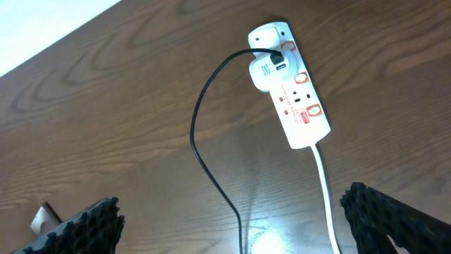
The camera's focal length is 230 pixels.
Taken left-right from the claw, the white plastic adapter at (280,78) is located 82 millimetres right.
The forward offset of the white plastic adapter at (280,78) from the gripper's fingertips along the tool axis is 260 millimetres.
